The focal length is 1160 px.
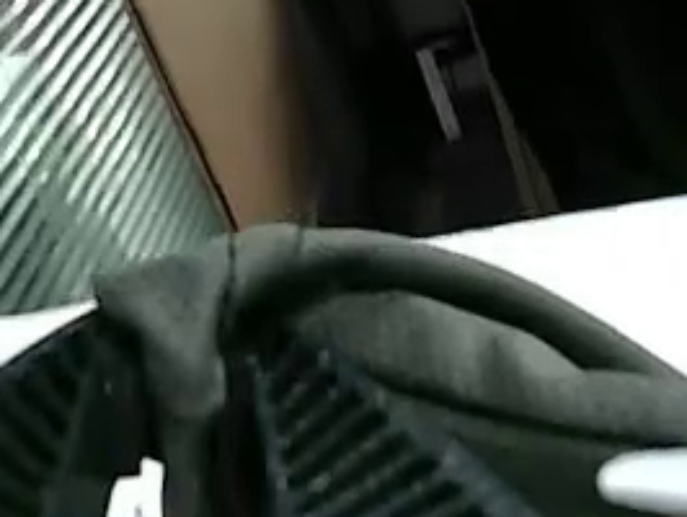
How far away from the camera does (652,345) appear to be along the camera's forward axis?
552 millimetres

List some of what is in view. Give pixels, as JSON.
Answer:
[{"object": "dark shirt", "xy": [504, 365]}]

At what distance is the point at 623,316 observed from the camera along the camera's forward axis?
1.874 ft

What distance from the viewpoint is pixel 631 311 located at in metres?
0.573

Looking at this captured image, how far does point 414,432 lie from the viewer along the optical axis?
0.344 ft

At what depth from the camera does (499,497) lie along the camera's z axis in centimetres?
9.6

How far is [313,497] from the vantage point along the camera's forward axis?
9.8cm
